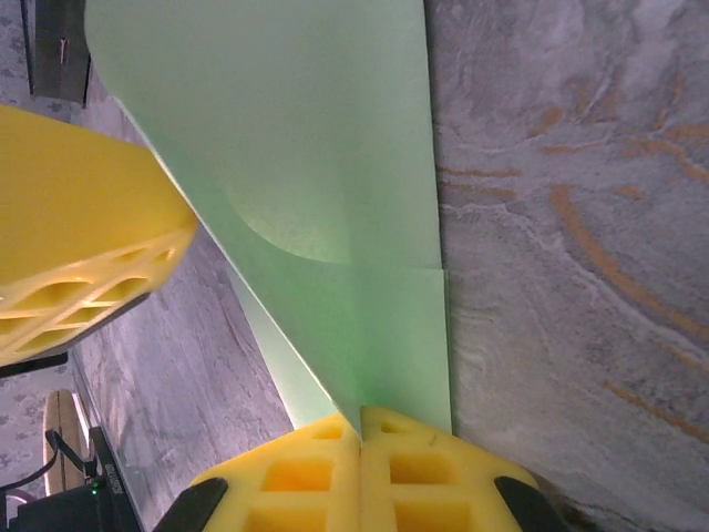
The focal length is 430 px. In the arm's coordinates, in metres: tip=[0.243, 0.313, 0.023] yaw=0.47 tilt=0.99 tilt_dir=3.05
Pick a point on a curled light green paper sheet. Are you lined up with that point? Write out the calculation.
Curled light green paper sheet: pixel (300, 145)
Spot straight below the gripper: (387, 422)
Gap right in the picture ≈ -0.010 m
Gap up in the picture ≈ 0.064 m
Picture right, in the arm's axes = (cos(yaw), sin(yaw)) = (cos(0.47), sin(0.47)) = (0.892, 0.453)
Picture up, in the arm's axes = (-sin(yaw), cos(yaw)) = (-0.453, 0.892)
Move = gap right · picture right + gap up · picture up = -0.010 · (0.892, 0.453) + 0.064 · (-0.453, 0.892) = (-0.038, 0.053) m
Goal = tip + move = (0.243, 0.313) + (-0.038, 0.053) = (0.205, 0.366) m
Length of the move = √((-0.038)² + 0.053²) = 0.065 m
Lined up (within 0.02 m)? 0.065 ≥ 0.02, so no
